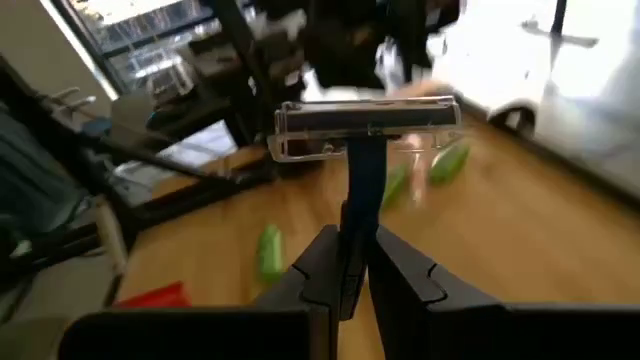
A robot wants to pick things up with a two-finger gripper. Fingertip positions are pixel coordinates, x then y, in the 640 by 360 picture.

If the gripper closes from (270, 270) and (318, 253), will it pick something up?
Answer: No

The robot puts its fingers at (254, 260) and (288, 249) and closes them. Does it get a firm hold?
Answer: Yes

